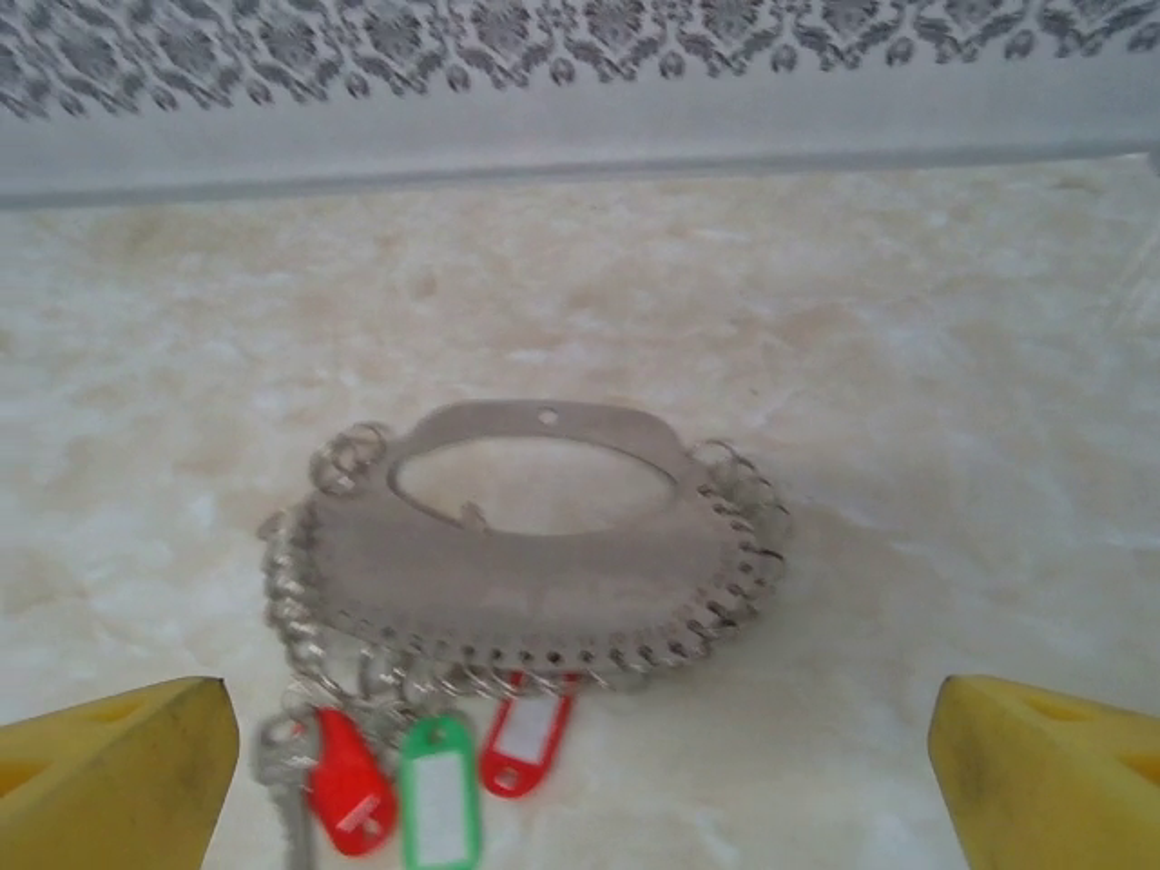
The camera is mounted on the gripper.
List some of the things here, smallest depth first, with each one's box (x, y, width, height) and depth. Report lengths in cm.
red key tag: [308, 709, 89, 147]; 21.5 cm
green key tag: [399, 716, 83, 154]; 21.9 cm
red key tag: [480, 692, 95, 107]; 22.5 cm
silver key: [252, 710, 69, 160]; 23.1 cm
metal key holder: [263, 401, 524, 306]; 26.0 cm

